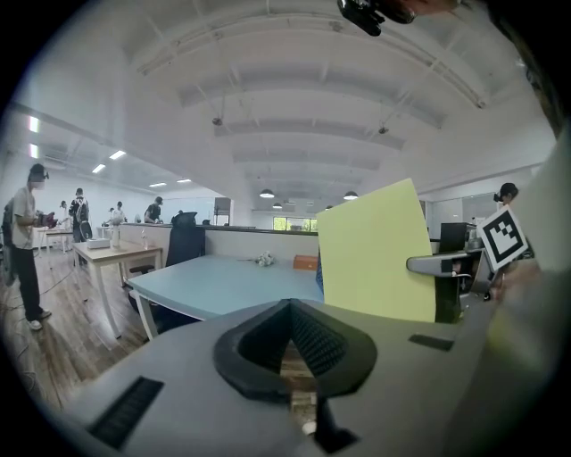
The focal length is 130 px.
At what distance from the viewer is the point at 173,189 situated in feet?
15.230

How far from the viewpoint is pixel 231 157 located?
433.4 cm

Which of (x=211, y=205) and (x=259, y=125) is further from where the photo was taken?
(x=211, y=205)

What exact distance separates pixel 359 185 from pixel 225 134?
5446 millimetres

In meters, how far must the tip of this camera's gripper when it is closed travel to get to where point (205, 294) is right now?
0.551

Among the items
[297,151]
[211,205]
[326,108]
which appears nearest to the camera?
[326,108]

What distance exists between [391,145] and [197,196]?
23.198 feet

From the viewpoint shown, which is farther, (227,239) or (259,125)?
(259,125)

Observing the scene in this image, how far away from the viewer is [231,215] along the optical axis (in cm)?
551.4

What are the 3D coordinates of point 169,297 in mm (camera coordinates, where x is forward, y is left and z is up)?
(391, 459, -263)

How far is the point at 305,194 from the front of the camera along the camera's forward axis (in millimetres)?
6621

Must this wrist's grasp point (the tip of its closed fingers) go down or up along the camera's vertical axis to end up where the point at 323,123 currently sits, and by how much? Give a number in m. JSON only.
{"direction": "up", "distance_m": 2.773}

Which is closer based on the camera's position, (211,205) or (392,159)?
(392,159)

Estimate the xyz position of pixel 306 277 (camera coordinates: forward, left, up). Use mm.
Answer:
(786, -111, -285)

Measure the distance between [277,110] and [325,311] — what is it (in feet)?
12.242

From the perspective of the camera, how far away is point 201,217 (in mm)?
4937

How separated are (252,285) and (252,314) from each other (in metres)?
0.604

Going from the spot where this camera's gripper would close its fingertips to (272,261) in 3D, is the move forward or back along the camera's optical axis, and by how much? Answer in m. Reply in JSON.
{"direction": "forward", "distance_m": 0.926}

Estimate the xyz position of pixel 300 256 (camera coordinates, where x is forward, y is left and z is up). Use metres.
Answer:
(1.062, -0.097, -0.212)

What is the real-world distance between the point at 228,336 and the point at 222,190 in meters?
5.444

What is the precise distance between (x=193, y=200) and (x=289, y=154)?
167.51 inches

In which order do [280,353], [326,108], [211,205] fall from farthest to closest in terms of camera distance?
[211,205], [326,108], [280,353]

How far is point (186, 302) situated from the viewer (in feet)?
1.305

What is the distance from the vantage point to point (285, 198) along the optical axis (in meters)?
6.847

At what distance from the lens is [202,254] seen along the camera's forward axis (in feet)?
3.562

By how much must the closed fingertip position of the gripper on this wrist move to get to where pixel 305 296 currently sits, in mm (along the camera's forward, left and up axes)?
(433, -67, -234)

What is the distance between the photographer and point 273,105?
7.700 feet
